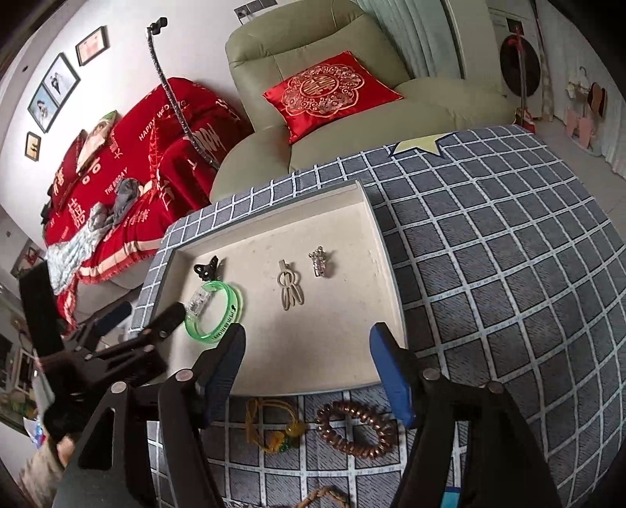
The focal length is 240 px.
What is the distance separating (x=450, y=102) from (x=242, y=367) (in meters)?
0.806

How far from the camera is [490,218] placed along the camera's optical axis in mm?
196

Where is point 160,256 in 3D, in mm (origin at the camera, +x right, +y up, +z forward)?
(-284, 20, 407)

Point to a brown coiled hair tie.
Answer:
(356, 430)

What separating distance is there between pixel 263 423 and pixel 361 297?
14.4 cm

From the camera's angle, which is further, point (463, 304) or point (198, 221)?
point (198, 221)

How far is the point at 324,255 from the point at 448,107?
632 millimetres

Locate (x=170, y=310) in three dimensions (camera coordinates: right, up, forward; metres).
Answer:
(-0.112, -0.036, 0.173)

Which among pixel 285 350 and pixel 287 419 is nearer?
pixel 287 419

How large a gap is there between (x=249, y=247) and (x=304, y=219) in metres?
0.080

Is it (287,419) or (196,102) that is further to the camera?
(196,102)

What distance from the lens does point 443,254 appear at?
20.0 cm

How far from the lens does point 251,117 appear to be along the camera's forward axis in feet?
3.155

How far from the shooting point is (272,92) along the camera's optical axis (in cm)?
78.7

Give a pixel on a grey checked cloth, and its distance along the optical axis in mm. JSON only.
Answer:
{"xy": [489, 250], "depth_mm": 180}

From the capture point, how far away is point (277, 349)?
0.211 m

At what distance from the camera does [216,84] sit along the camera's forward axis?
3.636ft

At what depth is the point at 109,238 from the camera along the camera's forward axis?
103.7 centimetres

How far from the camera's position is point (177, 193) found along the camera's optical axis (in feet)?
2.579

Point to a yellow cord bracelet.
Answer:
(274, 430)
